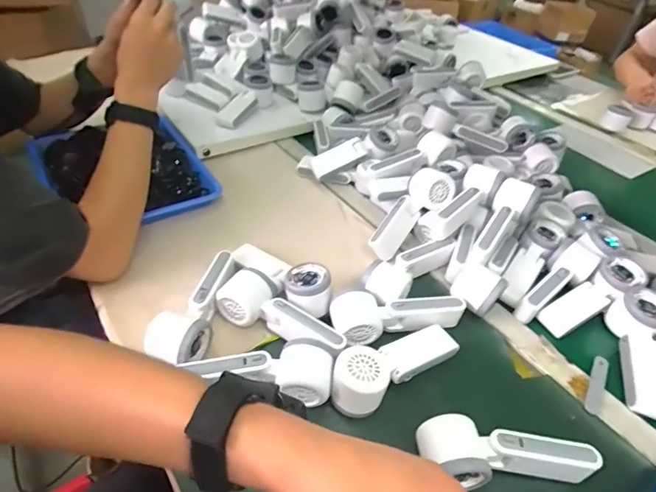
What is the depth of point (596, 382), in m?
0.491
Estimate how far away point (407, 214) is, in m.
0.611
